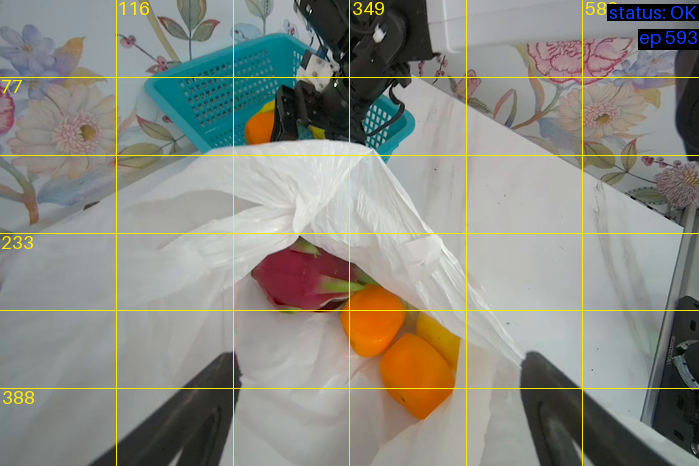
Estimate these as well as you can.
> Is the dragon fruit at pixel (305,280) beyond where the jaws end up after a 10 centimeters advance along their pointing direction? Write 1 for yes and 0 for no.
1
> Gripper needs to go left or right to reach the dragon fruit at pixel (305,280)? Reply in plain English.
Going by the photo, left.
